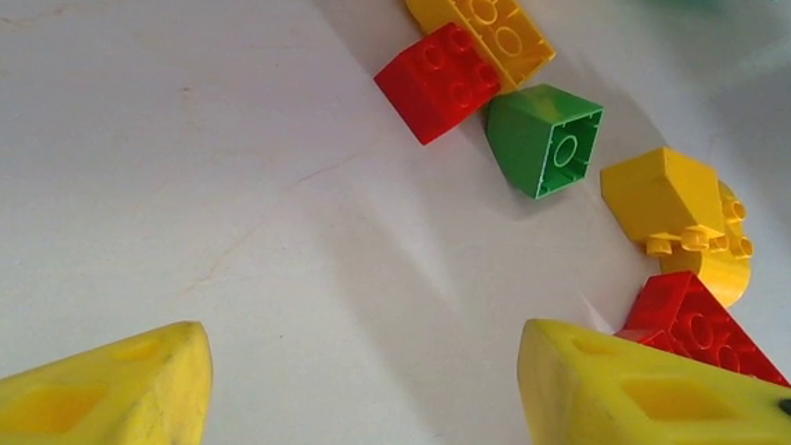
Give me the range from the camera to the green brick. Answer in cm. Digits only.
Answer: 19.5
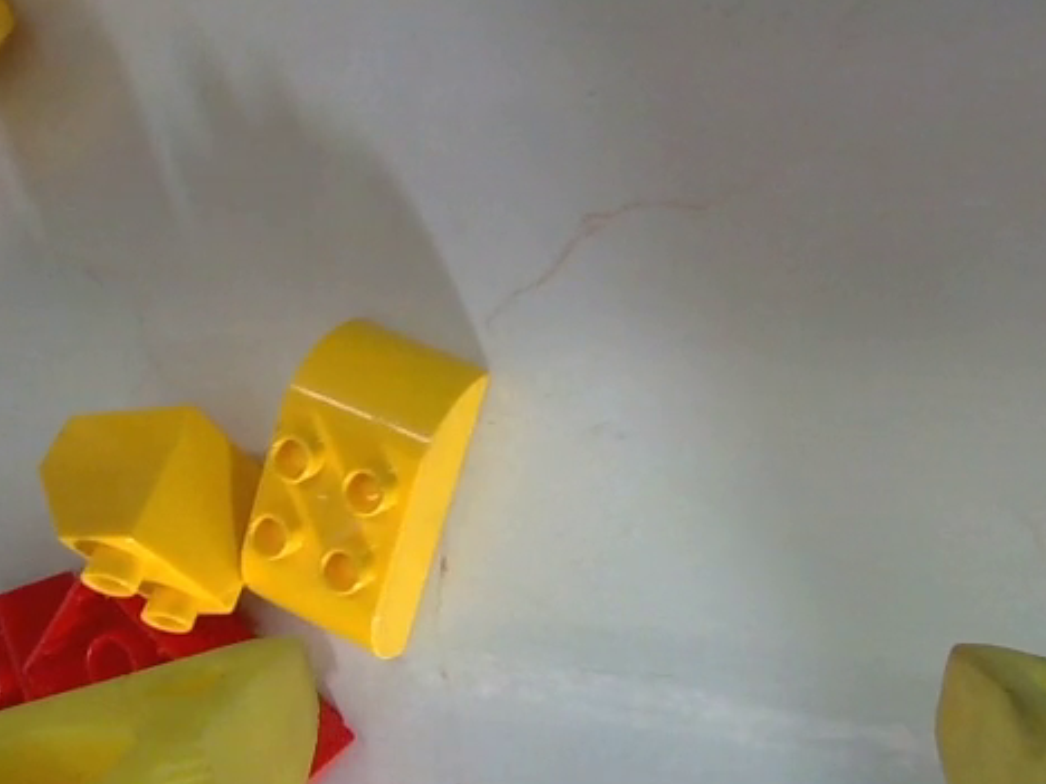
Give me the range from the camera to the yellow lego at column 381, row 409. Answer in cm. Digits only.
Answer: 16.2
